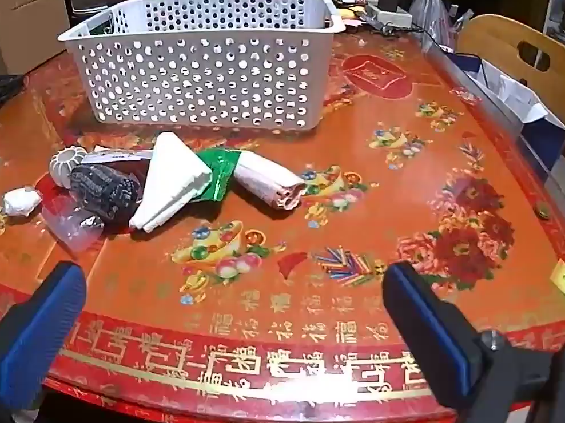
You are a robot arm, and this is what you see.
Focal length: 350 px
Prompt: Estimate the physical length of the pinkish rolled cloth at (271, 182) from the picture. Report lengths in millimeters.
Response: 63 mm

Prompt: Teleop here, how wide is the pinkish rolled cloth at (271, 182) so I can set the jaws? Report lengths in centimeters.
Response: 3.3 cm

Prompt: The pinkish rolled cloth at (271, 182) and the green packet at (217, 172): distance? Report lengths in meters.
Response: 0.047 m

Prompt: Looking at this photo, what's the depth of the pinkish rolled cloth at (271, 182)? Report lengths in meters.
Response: 0.281 m

